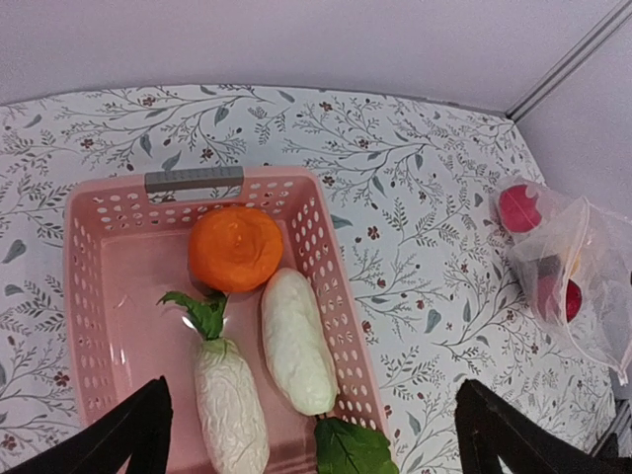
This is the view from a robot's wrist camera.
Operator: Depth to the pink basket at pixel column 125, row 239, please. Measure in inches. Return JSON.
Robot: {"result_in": 11.3}
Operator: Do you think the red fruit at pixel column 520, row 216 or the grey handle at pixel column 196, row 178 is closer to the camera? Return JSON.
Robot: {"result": "grey handle"}
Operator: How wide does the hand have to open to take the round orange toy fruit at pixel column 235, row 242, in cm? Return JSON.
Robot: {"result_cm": 7.8}
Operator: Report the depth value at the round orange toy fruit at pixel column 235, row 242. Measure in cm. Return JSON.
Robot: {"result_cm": 26.7}
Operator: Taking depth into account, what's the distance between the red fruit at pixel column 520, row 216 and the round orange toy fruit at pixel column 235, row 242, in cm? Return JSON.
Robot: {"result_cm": 40.9}
